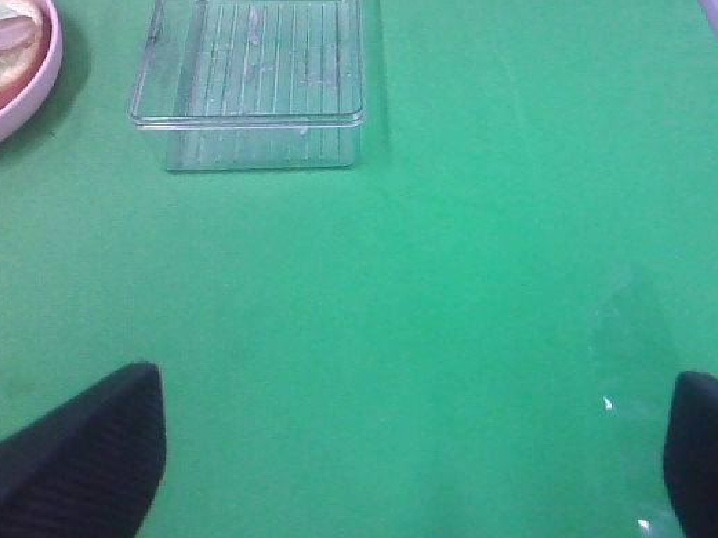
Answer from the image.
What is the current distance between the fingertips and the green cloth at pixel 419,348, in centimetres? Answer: 24.6 centimetres.
